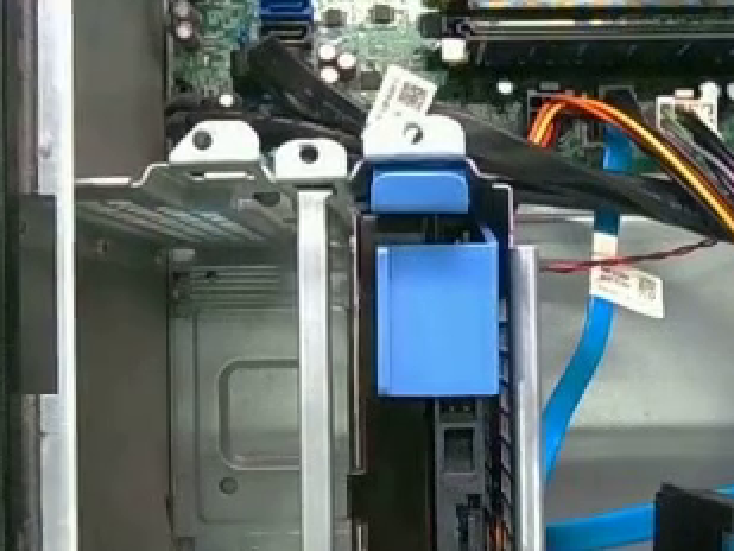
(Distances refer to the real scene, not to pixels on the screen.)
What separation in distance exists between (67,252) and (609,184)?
0.475 feet

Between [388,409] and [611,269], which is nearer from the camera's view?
[388,409]

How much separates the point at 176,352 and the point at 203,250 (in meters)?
0.035

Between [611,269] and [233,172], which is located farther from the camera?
[611,269]

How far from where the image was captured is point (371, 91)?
30.4 centimetres

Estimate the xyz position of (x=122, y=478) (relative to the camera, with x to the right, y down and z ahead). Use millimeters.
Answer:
(-63, 53, 248)

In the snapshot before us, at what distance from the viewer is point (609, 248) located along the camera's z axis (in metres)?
0.257

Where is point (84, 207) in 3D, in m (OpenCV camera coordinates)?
(-0.057, -0.014, 0.193)

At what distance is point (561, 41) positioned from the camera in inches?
11.01

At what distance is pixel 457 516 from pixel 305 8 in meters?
0.190

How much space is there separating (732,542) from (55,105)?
147 mm

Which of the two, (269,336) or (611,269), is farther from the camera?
(269,336)

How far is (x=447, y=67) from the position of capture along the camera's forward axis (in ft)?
0.991

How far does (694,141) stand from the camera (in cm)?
26.7

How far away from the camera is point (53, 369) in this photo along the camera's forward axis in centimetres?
15.4

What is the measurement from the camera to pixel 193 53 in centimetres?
30.7

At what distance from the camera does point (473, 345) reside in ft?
0.530

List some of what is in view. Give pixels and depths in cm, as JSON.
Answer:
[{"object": "grey drive cage", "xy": [245, 426], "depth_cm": 31.4}, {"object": "disk", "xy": [433, 426], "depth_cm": 16.6}]
